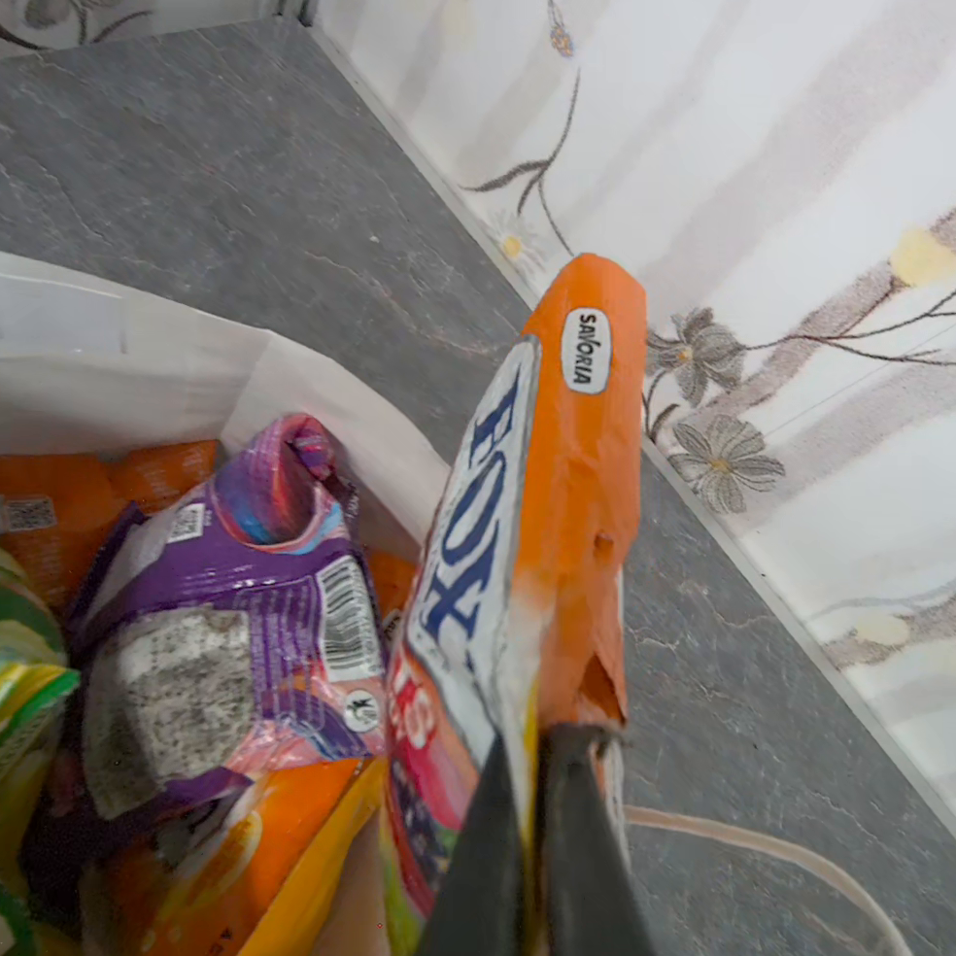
<question>Locate a purple packet and estimate the distance from the camera (centimeters).</question>
<answer>x=260, y=570, 22 cm</answer>
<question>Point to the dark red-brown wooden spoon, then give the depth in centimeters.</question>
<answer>Not in the image.</answer>
